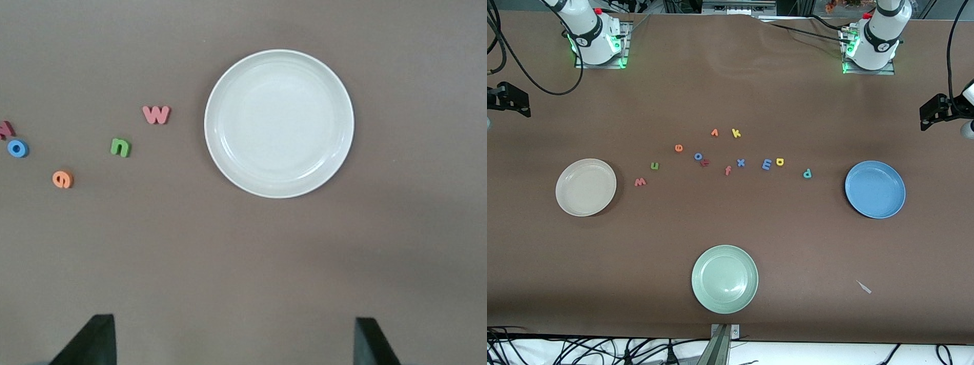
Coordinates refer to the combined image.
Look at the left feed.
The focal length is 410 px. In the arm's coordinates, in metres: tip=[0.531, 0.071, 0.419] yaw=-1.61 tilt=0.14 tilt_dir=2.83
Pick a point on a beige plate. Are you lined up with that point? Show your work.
Beige plate: at (280, 125)
Spot straight below the gripper: (265, 147)
Offset right in the image ≈ 0.021 m
Offset up in the image ≈ 0.031 m
Image right, in the arm's axes = (cos(yaw), sin(yaw)) = (cos(-1.61), sin(-1.61)) = (-0.039, -0.999)
Image up, in the arm's axes = (-sin(yaw), cos(yaw)) = (0.999, -0.039)
Move = offset right × image right + offset up × image up = 0.021 × (-0.039, -0.999) + 0.031 × (0.999, -0.039) = (0.030, -0.022) m
Target = tip + move = (0.531, 0.071) + (0.030, -0.022) = (0.561, 0.049) m
Length of the move = √(0.030² + (-0.022)²) = 0.037 m
Lined up (within 0.02 m)? 0.037 ≥ 0.02, so no
